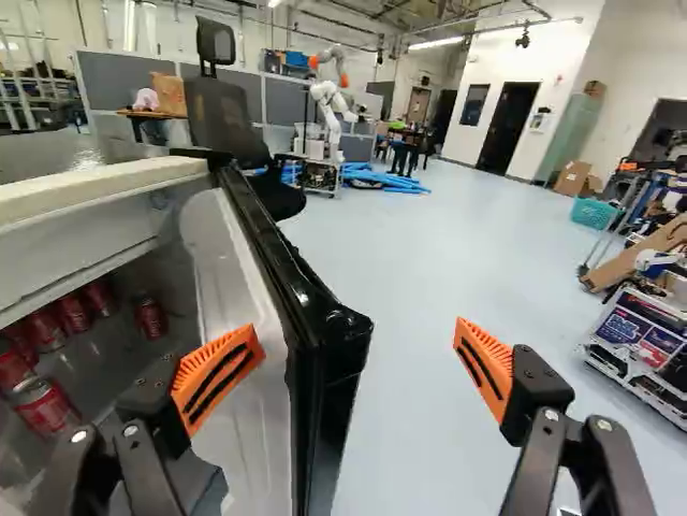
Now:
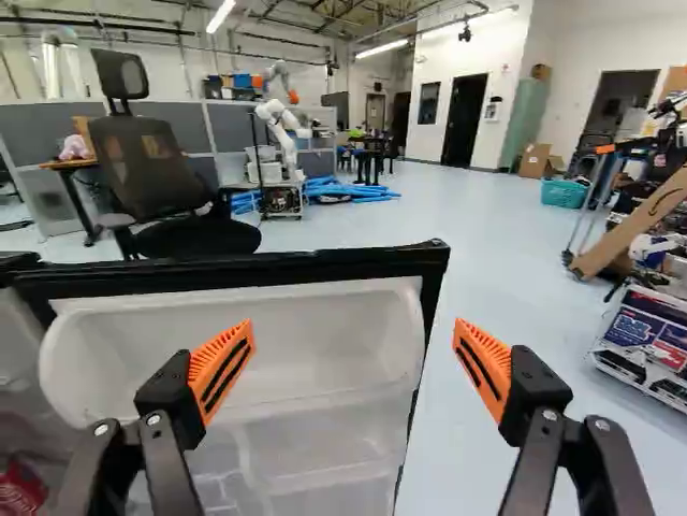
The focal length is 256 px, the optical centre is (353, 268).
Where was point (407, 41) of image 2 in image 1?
[463, 39]
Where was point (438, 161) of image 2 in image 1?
[474, 165]
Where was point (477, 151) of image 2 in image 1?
[515, 159]
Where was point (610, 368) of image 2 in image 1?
[597, 362]
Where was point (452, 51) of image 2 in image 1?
[507, 55]
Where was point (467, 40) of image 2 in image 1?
[524, 46]
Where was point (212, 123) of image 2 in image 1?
[266, 95]
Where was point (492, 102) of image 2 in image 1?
[539, 113]
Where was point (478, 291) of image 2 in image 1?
[490, 285]
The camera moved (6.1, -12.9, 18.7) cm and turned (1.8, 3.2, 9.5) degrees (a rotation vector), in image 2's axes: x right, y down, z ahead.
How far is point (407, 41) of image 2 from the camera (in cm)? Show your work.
Match in image 1: (463, 39)
Lens distortion: small
Without the rotation = (463, 39) rotated by (-1.8, -3.2, -9.5) degrees = (407, 44)
Shift in y = 44 − 41 = 3 px, too small to triangulate
Depth ≈ 652.0 cm
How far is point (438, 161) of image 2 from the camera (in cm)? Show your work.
Match in image 1: (474, 165)
Lens distortion: small
Without the rotation = (474, 165) rotated by (-1.8, -3.2, -9.5) degrees = (438, 160)
Shift in y = 160 − 161 = -1 px, too small to triangulate
Depth ≈ 698.9 cm
